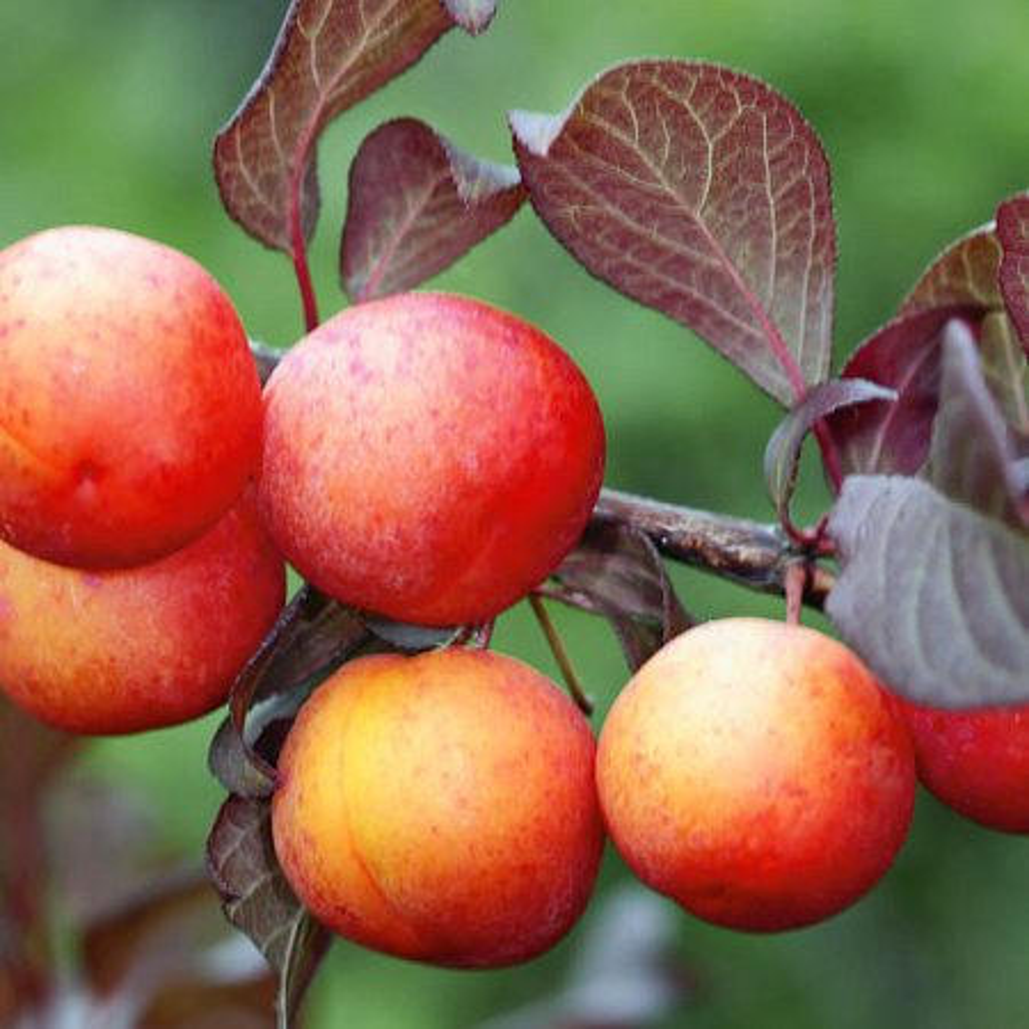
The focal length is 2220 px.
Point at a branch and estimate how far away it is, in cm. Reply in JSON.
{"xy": [716, 543], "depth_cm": 24.6}
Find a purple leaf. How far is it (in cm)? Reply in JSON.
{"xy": [698, 211], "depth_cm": 23.4}
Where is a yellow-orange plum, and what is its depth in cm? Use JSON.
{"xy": [428, 458], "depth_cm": 21.4}
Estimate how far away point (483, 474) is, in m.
0.216
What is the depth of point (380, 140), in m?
0.247
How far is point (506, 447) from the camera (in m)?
0.217
